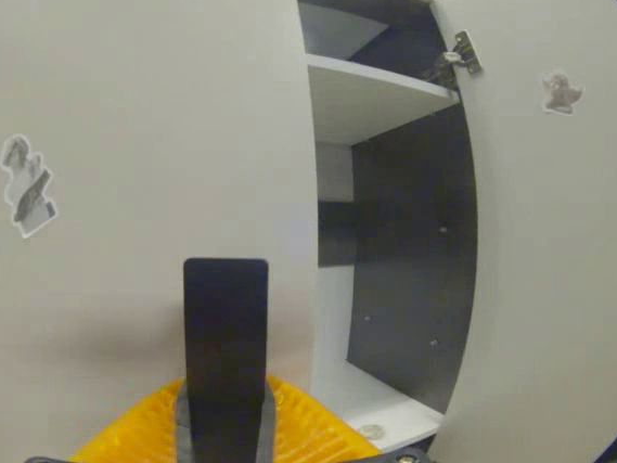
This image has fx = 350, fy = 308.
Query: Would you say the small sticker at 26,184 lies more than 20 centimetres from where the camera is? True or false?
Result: false
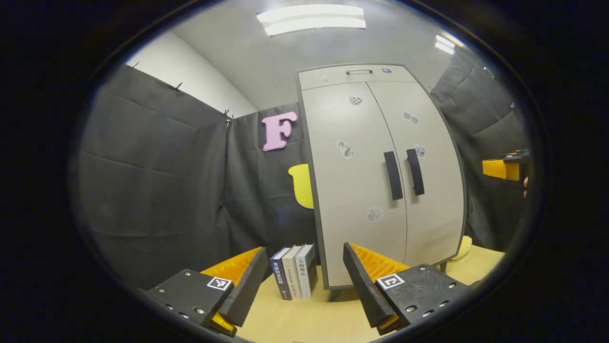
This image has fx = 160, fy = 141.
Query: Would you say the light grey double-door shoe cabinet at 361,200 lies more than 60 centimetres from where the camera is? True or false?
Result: false
